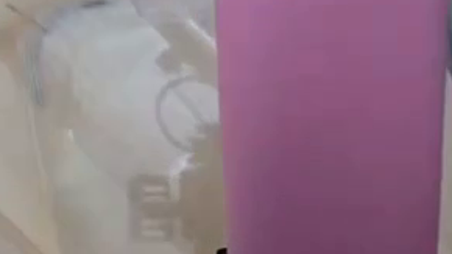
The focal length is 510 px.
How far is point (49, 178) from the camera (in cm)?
22.6
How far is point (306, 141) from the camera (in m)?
0.07
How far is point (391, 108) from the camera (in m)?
0.07
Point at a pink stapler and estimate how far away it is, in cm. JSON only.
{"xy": [331, 172], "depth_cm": 6.7}
